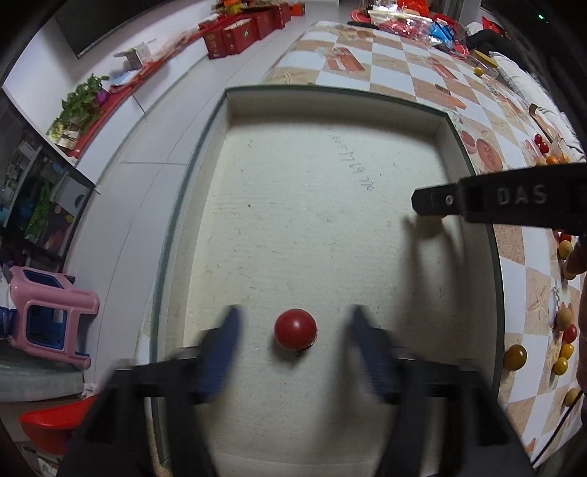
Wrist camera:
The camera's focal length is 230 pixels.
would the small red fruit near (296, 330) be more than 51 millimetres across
No.
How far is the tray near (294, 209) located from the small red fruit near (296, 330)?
81 millimetres.
